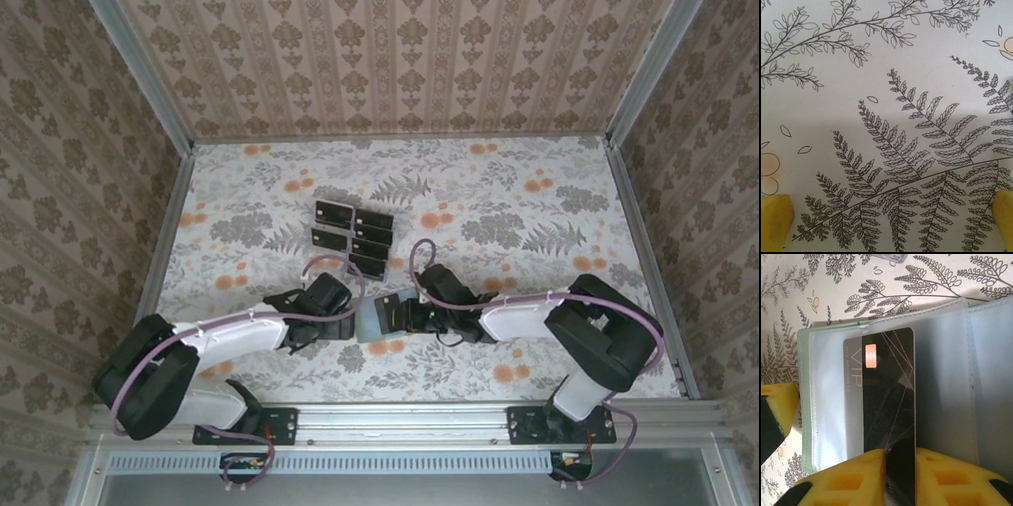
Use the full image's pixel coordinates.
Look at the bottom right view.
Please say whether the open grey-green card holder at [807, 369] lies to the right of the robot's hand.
No
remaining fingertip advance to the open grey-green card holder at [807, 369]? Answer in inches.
2.9 inches from the fingertips.
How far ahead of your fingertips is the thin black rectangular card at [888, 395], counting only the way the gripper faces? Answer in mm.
Around 11 millimetres to go.
